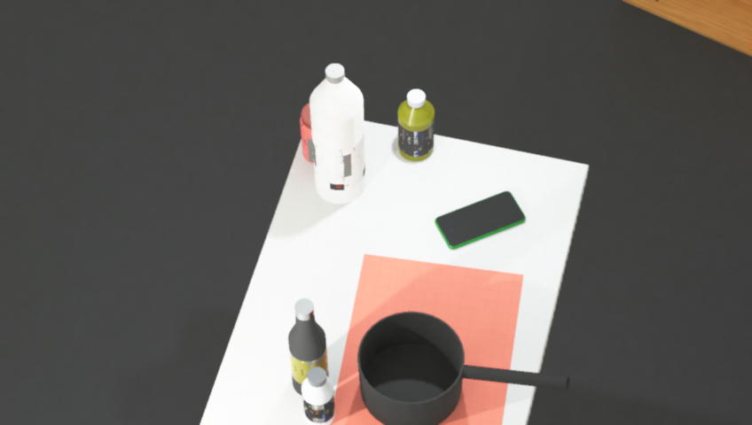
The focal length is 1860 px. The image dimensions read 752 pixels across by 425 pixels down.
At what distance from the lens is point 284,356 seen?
3.061m

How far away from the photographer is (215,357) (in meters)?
4.061

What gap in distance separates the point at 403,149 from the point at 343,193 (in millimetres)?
143

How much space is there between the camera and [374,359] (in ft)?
10.008

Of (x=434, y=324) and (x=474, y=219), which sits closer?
(x=434, y=324)

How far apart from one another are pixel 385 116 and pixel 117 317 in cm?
81.4

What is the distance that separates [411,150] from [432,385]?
45.8 cm

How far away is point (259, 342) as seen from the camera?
3077 millimetres

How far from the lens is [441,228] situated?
3192mm

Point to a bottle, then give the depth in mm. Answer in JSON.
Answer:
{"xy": [306, 343], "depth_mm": 2891}

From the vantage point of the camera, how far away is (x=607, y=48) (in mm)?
4546

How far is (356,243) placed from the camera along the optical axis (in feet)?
10.457

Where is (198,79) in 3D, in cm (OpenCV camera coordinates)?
(-43.0, -32.3, 450.8)

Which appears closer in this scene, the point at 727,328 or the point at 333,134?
the point at 333,134

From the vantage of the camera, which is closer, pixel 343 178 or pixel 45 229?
pixel 343 178

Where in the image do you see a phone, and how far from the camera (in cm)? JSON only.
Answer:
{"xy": [480, 220], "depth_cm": 320.1}

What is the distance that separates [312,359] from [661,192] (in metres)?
1.597

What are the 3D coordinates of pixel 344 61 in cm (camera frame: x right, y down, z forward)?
(-7.7, -36.8, 453.3)

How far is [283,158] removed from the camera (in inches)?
171.92
